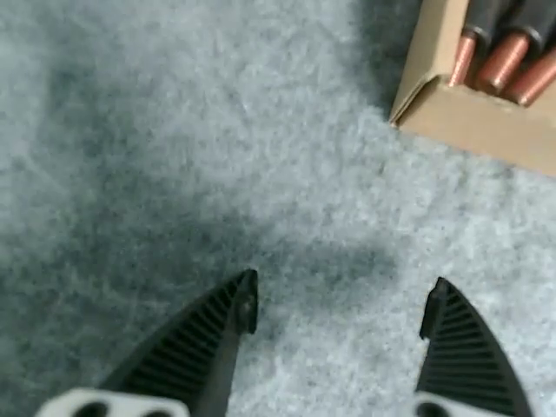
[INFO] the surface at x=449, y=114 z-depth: 5 inches
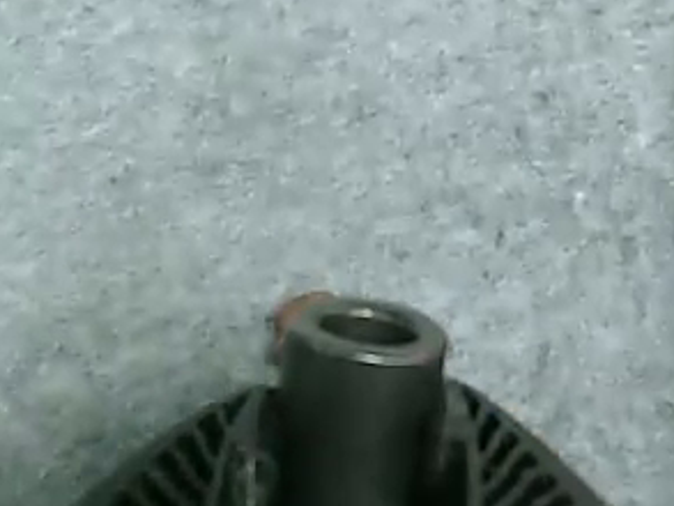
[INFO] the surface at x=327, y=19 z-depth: 11 inches
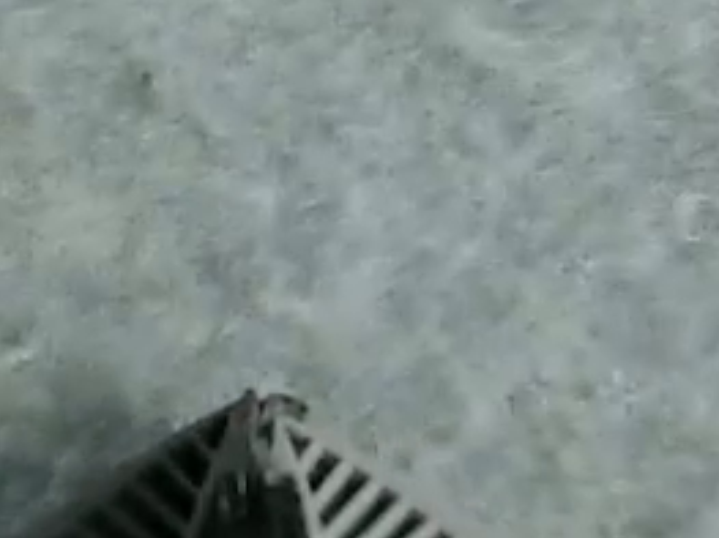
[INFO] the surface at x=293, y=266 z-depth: 6 inches
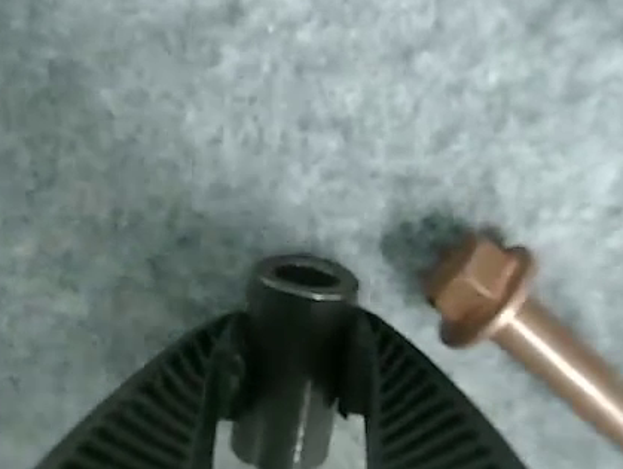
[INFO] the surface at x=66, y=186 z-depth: 5 inches
